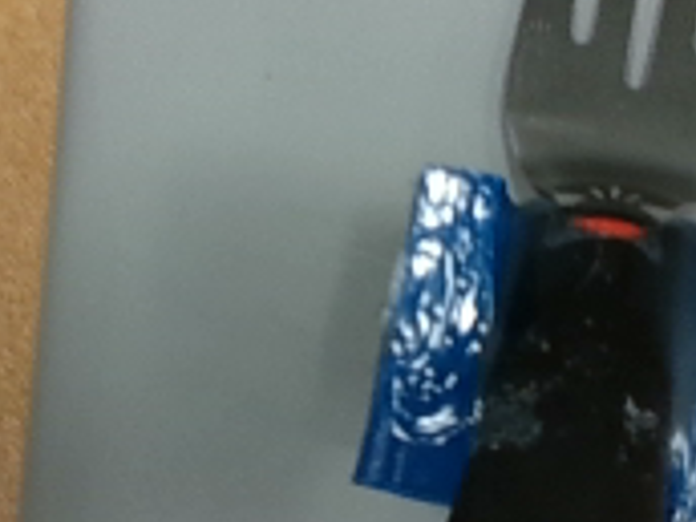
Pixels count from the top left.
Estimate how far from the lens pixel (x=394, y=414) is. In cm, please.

14.7 cm

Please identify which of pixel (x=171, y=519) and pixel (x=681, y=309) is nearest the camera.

pixel (x=681, y=309)

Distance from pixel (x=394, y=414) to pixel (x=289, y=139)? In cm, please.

7.9 cm

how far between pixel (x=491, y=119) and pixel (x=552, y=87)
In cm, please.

1.1 cm

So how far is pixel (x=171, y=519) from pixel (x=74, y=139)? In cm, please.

7.3 cm

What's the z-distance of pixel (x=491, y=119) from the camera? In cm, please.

21.0 cm

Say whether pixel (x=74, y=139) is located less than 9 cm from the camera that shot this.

nope

